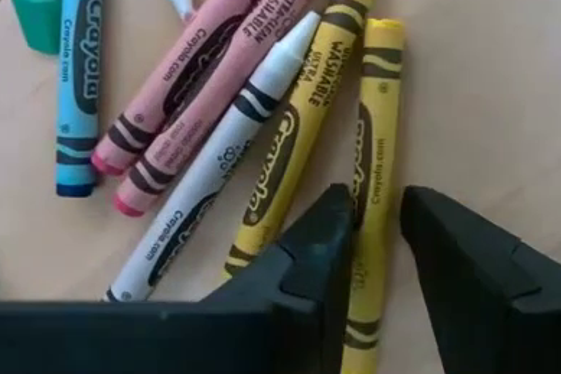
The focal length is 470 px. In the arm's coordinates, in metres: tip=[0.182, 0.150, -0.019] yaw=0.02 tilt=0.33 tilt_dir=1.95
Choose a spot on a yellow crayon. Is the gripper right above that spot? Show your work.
Yellow crayon: at (371, 188)
Going straight down, the gripper lands at: (387, 208)
Gap right in the image ≈ -0.003 m
Gap up in the image ≈ 0.007 m
Image right, in the arm's axes = (cos(yaw), sin(yaw)) = (cos(0.02), sin(0.02)) = (1.000, 0.020)
Image up, in the arm's axes = (-sin(yaw), cos(yaw)) = (-0.020, 1.000)
Move = gap right × image right + gap up × image up = -0.003 × (1.000, 0.020) + 0.007 × (-0.020, 1.000) = (-0.003, 0.007) m
Goal = tip + move = (0.182, 0.150) + (-0.003, 0.007) = (0.179, 0.157) m
Length of the move = √((-0.003)² + 0.007²) = 0.008 m
Lined up (within 0.02 m)? 0.008 < 0.02, so yes
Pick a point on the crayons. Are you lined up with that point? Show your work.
Crayons: at (227, 93)
Going straight down, the gripper lands at: (387, 208)
Gap right in the image ≈ -0.034 m
Gap up in the image ≈ 0.027 m
Image right, in the arm's axes = (cos(yaw), sin(yaw)) = (cos(0.02), sin(0.02)) = (1.000, 0.020)
Image up, in the arm's axes = (-sin(yaw), cos(yaw)) = (-0.020, 1.000)
Move = gap right × image right + gap up × image up = -0.034 × (1.000, 0.020) + 0.027 × (-0.020, 1.000) = (-0.035, 0.026) m
Goal = tip + move = (0.182, 0.150) + (-0.035, 0.026) = (0.147, 0.176) m
Length of the move = √((-0.035)² + 0.026²) = 0.044 m
Lined up (within 0.02 m)? 0.044 ≥ 0.02, so no
